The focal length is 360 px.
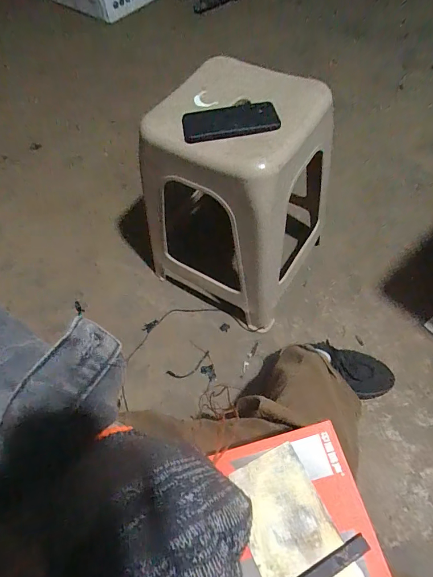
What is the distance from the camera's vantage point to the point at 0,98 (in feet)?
4.268

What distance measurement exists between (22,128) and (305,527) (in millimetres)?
1407

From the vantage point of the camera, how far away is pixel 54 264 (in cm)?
111.4

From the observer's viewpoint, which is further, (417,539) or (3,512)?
(417,539)

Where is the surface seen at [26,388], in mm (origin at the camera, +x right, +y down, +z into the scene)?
(-117, 61, 220)

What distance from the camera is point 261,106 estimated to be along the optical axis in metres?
0.594

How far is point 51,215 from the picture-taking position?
1189mm

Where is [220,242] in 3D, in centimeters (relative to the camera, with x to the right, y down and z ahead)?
(1.3, -16.4, 128.5)

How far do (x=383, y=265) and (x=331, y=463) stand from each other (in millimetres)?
772

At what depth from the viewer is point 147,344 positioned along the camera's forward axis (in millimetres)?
914

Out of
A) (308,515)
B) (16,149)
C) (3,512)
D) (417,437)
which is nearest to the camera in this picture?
(3,512)

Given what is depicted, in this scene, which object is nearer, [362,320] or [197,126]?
[197,126]

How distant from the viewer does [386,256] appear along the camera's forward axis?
3.262 ft

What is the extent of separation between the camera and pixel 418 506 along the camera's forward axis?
0.693 meters

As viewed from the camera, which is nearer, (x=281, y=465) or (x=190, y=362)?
(x=281, y=465)

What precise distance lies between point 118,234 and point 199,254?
347mm

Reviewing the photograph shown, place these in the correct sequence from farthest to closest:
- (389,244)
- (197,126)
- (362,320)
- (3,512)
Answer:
(389,244) → (362,320) → (197,126) → (3,512)

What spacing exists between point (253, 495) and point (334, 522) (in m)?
0.070

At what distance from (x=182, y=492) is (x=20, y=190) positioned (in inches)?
51.44

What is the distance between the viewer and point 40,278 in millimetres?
1100

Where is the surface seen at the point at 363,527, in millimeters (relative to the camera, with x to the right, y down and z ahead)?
(121, 197, 294)

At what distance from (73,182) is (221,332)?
2.364 feet

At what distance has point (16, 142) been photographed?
121.9cm
